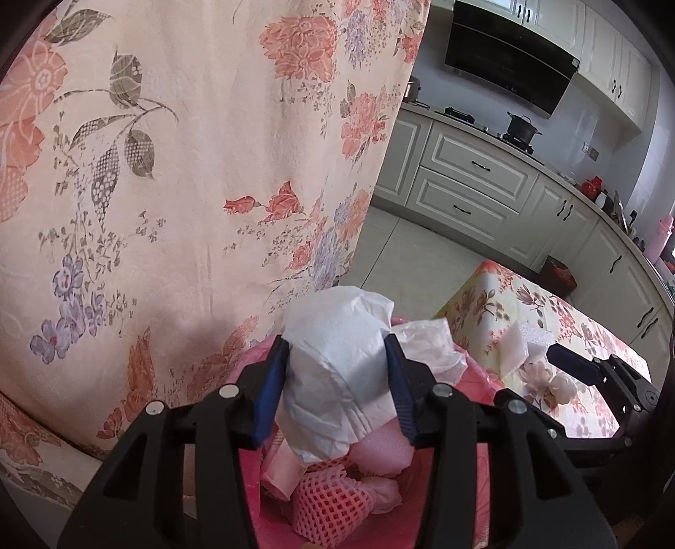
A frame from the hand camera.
* **Distance (the spot at pixel (526,367), the crumpled white plastic bag at (338,372)):** 35.4 centimetres.
* **distance from the spot at pixel (452,234) to the spot at pixel (186,356):** 177.1 centimetres.
* **the crumpled white plastic bag at (338,372) camera range:** 10.3 centimetres.
* **farther object (the spot at pixel (186,356) | the spot at pixel (217,324)):** The spot at pixel (217,324).
* **the spot at pixel (505,174) camera depth:** 125.0 centimetres.
* **the spot at pixel (309,242) distance from the spot at pixel (505,174):** 152.5 centimetres.
